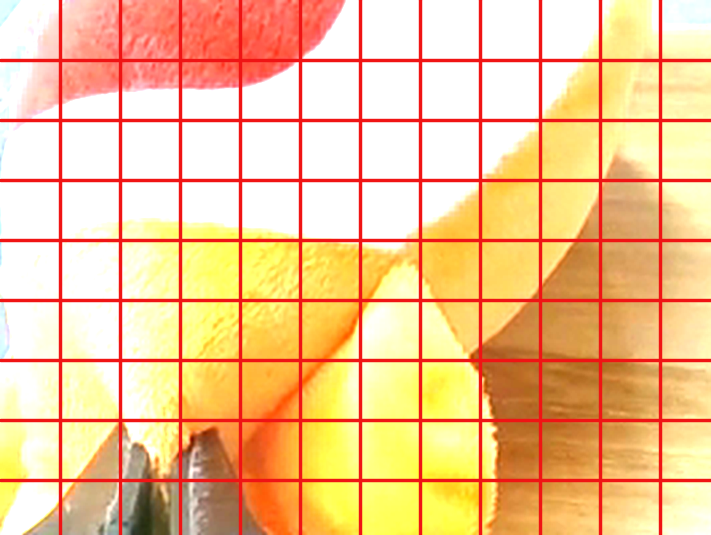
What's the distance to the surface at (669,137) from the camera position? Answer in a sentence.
As far as I can tell, the surface at (669,137) is 22.9 cm from the camera.

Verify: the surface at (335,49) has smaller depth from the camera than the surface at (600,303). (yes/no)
yes

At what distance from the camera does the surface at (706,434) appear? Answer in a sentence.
Measured from the camera, the surface at (706,434) is 18.1 cm away.

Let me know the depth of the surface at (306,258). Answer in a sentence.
The range from the camera to the surface at (306,258) is 14.3 cm.

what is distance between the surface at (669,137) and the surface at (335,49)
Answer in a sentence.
The straight-line distance between the surface at (669,137) and the surface at (335,49) is 10.6 cm.

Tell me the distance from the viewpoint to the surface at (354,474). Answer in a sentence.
The range from the camera to the surface at (354,474) is 13.6 cm.

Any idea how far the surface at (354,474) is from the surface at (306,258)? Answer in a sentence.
The surface at (354,474) and the surface at (306,258) sit about 2.9 cm from each other.

